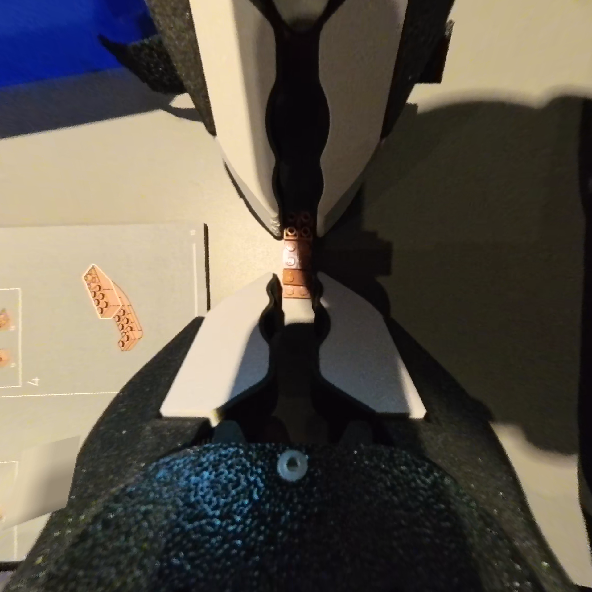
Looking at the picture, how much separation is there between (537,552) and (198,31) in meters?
0.154

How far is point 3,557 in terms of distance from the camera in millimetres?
135

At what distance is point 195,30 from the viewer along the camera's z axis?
81 mm

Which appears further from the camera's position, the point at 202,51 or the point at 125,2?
the point at 125,2

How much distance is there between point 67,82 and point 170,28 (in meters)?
0.119

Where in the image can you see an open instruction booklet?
[154, 352]

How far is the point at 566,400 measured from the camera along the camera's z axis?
5.78 inches

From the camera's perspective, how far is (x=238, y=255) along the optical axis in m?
0.146

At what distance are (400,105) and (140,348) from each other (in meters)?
0.169

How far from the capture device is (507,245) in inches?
5.86

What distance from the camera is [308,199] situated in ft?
0.482

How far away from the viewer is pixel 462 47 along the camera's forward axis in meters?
0.151

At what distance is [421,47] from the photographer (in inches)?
3.19

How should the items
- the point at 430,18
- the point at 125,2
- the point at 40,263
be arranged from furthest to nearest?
the point at 40,263 > the point at 125,2 > the point at 430,18

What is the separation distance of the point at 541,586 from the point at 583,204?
202 millimetres

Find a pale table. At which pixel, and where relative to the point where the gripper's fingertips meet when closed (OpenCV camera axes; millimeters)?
[112,192], offset (-106, -50, 2)

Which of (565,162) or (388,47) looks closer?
(388,47)

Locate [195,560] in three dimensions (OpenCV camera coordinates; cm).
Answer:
(-1.5, 4.1, 3.8)

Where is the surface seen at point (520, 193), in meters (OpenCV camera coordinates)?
(0.135, -0.062, 0.149)
